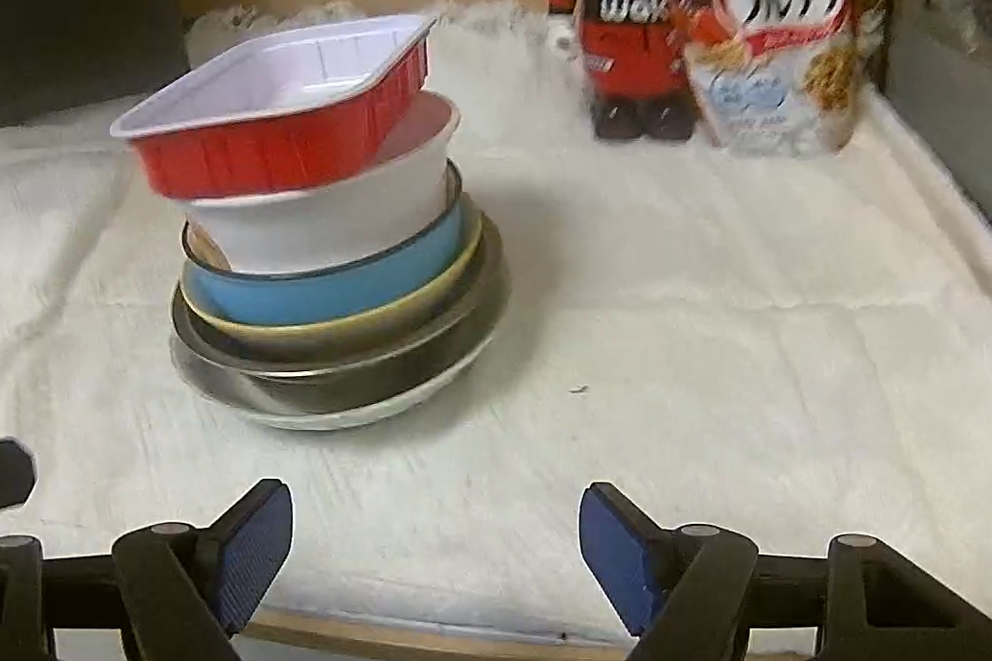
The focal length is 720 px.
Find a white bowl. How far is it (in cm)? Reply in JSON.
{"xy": [298, 229], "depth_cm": 28.8}
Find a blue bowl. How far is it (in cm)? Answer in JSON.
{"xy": [325, 295], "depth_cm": 30.5}
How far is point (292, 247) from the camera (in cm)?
29.4
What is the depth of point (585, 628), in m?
0.250
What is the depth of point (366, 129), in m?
0.271
